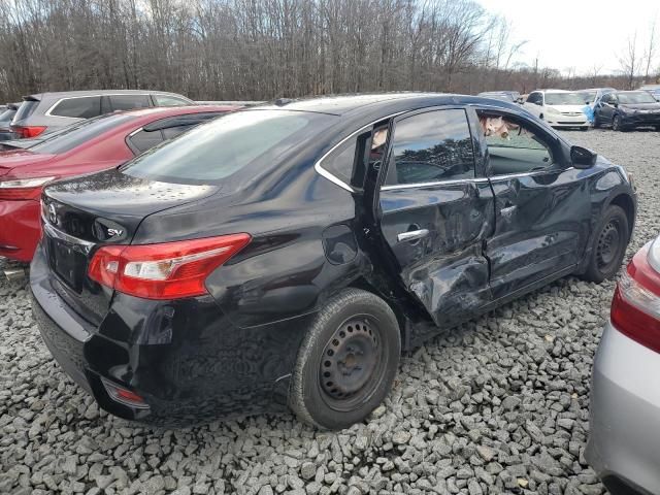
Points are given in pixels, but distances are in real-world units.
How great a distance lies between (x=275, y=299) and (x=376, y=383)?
0.85m

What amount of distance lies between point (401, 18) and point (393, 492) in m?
35.5

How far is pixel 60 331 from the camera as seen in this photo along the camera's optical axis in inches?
81.0

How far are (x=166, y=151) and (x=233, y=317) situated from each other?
1375 millimetres

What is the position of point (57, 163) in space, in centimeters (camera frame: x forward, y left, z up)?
(387, 221, 68)

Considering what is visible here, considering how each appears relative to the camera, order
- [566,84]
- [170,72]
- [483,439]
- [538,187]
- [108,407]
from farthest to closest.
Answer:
1. [566,84]
2. [170,72]
3. [538,187]
4. [483,439]
5. [108,407]

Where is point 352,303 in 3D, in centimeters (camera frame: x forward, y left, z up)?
(219, -10, -26)

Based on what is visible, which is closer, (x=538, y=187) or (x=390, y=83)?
(x=538, y=187)

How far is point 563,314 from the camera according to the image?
3486 millimetres

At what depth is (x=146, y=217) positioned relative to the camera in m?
1.80

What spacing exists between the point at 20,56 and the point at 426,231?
102 feet

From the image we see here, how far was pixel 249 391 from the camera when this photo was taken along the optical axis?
2.00 m

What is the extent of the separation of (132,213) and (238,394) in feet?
2.78

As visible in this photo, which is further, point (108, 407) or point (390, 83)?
point (390, 83)

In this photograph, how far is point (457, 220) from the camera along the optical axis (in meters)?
2.63

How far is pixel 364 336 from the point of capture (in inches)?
92.3

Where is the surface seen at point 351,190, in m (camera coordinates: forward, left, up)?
(2.25, -0.10, 0.27)

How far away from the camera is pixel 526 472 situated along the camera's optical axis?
6.89 feet

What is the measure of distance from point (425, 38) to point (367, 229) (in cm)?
3718

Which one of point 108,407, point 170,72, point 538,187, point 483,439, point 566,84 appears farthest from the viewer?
point 566,84

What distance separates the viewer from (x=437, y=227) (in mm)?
2533

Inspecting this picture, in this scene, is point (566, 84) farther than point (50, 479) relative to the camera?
Yes

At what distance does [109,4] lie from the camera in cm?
2714
